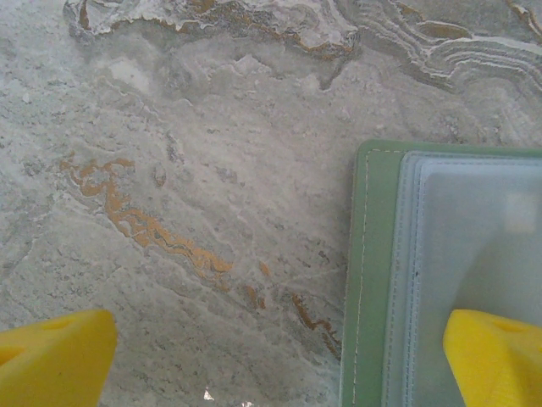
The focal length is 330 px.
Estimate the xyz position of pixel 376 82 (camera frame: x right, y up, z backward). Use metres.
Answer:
(0.033, 0.040, -0.108)

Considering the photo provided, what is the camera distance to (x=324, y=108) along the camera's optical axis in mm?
109

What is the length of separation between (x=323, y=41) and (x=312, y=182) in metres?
0.05

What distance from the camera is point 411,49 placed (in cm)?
10.8

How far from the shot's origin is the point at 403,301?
0.10 m

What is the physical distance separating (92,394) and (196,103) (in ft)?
0.30

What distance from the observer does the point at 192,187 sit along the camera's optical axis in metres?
0.11

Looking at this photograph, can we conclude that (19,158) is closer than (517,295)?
No

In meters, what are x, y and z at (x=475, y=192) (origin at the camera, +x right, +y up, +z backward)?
(0.059, 0.003, -0.097)

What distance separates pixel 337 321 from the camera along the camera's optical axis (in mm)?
104

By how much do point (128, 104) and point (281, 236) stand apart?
0.233 ft

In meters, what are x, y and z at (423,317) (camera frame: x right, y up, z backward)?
(0.044, -0.034, -0.098)

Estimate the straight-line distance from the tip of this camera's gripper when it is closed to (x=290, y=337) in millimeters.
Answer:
15

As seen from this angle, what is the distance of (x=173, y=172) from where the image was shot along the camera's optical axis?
4.45 inches

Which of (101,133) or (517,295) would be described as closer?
(517,295)

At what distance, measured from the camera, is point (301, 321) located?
10.5 centimetres

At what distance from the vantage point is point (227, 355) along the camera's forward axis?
4.21 inches

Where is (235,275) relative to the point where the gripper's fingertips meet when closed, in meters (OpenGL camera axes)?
(-0.014, 0.012, -0.016)

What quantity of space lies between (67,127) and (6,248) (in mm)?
48

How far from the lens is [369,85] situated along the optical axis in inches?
4.26

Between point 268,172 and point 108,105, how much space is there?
0.204 ft

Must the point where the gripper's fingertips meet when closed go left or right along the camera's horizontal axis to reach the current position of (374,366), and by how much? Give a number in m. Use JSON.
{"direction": "right", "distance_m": 0.029}

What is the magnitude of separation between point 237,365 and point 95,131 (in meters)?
0.09

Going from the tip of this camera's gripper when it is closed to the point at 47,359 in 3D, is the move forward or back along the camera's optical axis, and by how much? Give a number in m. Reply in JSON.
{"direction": "back", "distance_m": 0.025}
